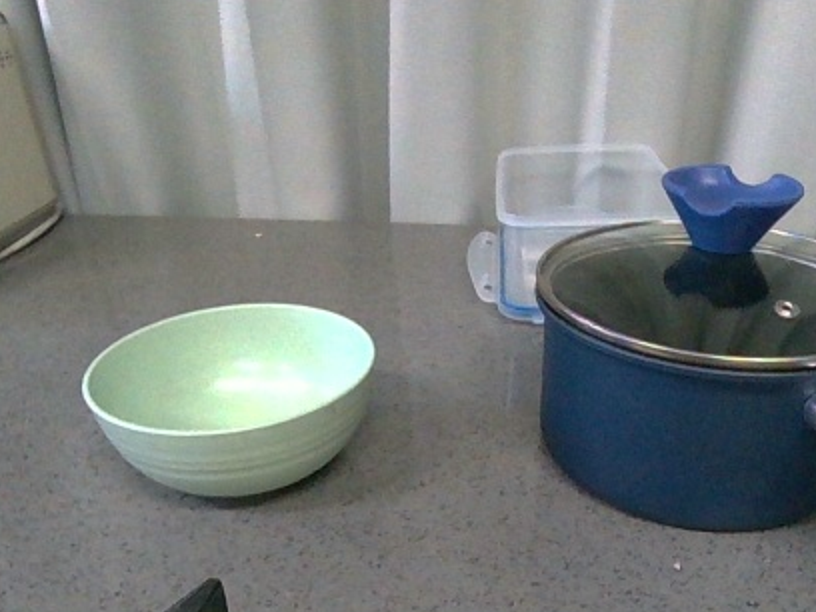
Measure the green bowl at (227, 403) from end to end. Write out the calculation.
True size ≈ 12.4 cm
Edge pixels: (85, 400), (367, 400)
Size in the image = 367 − 85 = 282 px
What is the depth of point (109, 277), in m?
0.646
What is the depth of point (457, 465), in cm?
40.7
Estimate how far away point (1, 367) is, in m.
0.508
